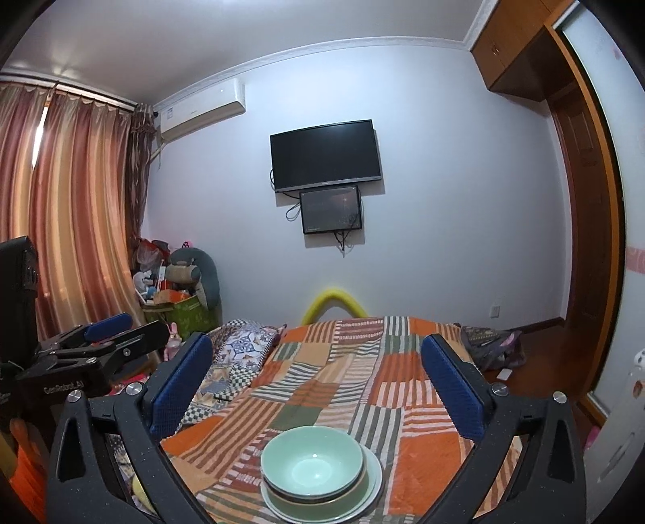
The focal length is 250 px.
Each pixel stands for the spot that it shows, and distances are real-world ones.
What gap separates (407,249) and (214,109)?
6.034ft

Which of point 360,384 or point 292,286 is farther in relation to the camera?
point 292,286

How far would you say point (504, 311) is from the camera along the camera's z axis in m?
1.557

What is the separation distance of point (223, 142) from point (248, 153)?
28.3 cm

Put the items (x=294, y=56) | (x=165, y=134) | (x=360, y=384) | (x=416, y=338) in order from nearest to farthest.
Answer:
(x=360, y=384) → (x=416, y=338) → (x=294, y=56) → (x=165, y=134)

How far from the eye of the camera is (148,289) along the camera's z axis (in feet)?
5.284

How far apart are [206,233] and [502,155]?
2439 millimetres

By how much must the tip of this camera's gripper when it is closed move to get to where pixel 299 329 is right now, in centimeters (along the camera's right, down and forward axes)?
(-7.3, 23.6, 94.7)

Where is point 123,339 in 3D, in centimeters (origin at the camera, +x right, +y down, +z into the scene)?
(-12.1, 4.5, 11.7)

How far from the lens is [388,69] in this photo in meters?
1.411

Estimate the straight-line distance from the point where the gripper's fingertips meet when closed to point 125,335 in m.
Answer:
0.124

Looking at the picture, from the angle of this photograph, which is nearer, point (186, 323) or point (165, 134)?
point (186, 323)

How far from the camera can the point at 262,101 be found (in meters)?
1.628

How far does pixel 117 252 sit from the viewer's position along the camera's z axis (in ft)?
4.791

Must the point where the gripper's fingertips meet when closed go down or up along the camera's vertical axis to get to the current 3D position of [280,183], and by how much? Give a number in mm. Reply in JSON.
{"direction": "up", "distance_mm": 619}

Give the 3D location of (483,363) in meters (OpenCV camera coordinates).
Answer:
(1.112, 0.632, 1.290)

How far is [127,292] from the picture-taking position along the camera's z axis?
4.814 feet

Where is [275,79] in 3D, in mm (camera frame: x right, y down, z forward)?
(-328, -1534, 1577)

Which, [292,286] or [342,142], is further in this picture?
[292,286]

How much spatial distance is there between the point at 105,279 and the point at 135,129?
1.402 meters

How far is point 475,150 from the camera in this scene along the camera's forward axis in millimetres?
1407

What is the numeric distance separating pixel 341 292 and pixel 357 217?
0.536m

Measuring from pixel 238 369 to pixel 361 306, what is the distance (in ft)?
3.566

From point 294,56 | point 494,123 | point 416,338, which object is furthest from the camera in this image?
point 294,56

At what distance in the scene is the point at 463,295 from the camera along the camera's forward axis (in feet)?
5.240

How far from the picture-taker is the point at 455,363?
95 millimetres

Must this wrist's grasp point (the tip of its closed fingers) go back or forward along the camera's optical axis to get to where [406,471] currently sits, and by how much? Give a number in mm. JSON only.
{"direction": "forward", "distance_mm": 153}
